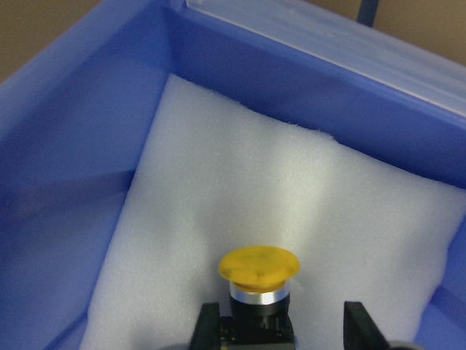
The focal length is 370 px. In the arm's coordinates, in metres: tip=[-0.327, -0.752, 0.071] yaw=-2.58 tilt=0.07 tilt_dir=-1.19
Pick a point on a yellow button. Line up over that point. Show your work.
Yellow button: pixel (258, 270)
Going straight down, the gripper lands at: (279, 312)
Error right in the picture ≈ -0.009 m
Error up in the picture ≈ 0.019 m
Picture right, in the arm's axes = (cos(yaw), sin(yaw)) = (cos(-2.58), sin(-2.58)) = (-0.846, -0.533)
Picture up, in the arm's axes = (-sin(yaw), cos(yaw)) = (0.533, -0.846)
Move = error right * picture right + error up * picture up = -0.009 * (-0.846, -0.533) + 0.019 * (0.533, -0.846) = (0.018, -0.011) m
Target = tip + move = (-0.327, -0.752) + (0.018, -0.011) = (-0.309, -0.763) m
Length of the move = sqrt(0.018^2 + (-0.011)^2) = 0.021 m
Lined up to begin with (within 0.02 m)? 0.021 >= 0.02, so no
